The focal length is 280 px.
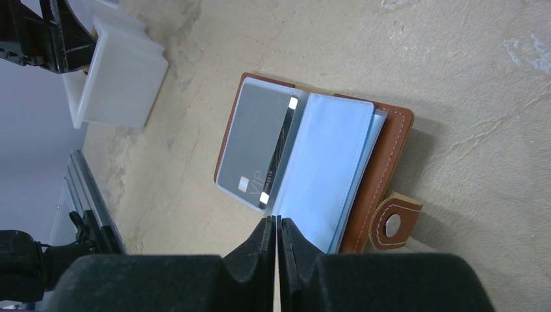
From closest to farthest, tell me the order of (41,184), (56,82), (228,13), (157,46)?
(228,13) < (157,46) < (56,82) < (41,184)

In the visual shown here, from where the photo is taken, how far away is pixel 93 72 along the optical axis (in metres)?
0.302

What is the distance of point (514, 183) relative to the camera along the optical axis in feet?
0.413

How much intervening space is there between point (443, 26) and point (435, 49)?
1.3 cm

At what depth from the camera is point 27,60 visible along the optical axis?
0.988ft

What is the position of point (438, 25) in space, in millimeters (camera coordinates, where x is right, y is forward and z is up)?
(86, 152, 73)

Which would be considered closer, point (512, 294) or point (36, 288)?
point (512, 294)

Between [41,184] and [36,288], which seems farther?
[41,184]

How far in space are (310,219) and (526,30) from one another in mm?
141

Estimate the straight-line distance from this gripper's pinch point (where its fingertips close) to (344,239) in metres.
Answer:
0.042

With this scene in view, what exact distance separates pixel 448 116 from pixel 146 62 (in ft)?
1.071

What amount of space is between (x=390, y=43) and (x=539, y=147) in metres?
0.093

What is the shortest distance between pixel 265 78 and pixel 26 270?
39.2 centimetres

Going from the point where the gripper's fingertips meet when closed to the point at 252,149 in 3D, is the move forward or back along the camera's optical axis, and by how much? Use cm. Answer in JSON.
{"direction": "forward", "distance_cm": 6.7}

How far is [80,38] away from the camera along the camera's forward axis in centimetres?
31.9

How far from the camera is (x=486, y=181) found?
13.3 cm

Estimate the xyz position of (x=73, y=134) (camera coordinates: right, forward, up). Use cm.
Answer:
(-44.9, 60.3, 5.4)

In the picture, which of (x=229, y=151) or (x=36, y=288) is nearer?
(x=229, y=151)

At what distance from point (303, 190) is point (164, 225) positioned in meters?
0.222

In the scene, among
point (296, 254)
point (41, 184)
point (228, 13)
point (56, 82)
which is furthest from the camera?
point (41, 184)

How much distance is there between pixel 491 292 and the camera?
0.128 meters

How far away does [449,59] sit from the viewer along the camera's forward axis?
147 mm

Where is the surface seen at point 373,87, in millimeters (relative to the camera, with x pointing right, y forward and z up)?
(58, 174, 45)

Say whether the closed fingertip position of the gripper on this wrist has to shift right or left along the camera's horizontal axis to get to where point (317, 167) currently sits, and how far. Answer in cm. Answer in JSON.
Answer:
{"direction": "right", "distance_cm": 2.4}

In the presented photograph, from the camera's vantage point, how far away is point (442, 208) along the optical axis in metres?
0.144

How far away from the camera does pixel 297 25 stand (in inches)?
8.64

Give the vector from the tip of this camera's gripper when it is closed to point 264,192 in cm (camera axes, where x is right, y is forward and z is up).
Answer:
(-1.0, 6.0, 0.3)
